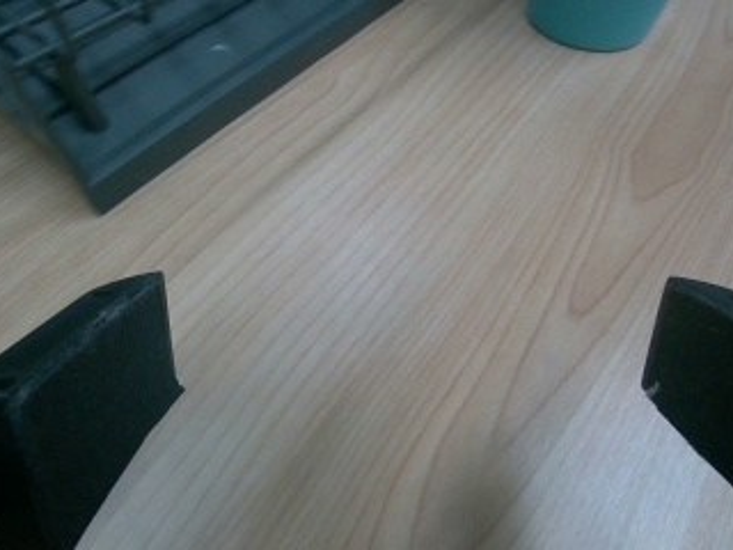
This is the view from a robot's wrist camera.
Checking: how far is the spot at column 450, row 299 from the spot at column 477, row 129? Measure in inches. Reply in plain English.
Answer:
The 3D distance between the spot at column 450, row 299 and the spot at column 477, row 129 comes to 3.2 inches.
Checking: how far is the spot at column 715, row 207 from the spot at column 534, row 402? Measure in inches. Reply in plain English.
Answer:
The 3D distance between the spot at column 715, row 207 and the spot at column 534, row 402 comes to 4.2 inches.
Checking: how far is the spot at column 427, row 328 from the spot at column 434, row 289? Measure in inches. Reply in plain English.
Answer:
The 3D distance between the spot at column 427, row 328 and the spot at column 434, row 289 comes to 0.6 inches.
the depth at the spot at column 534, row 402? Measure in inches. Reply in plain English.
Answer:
In camera coordinates, the spot at column 534, row 402 has a depth of 5.4 inches.
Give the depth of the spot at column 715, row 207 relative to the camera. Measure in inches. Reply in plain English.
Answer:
The spot at column 715, row 207 is at a depth of 7.0 inches.
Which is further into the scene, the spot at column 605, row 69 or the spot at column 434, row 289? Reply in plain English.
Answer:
Between the spot at column 605, row 69 and the spot at column 434, row 289, the more distant from the lens is the spot at column 605, row 69.
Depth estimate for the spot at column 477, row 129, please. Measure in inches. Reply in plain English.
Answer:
The distance between the lens and the spot at column 477, row 129 is 7.8 inches.
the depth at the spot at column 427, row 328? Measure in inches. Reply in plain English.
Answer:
The camera is separated from the spot at column 427, row 328 by 5.9 inches.
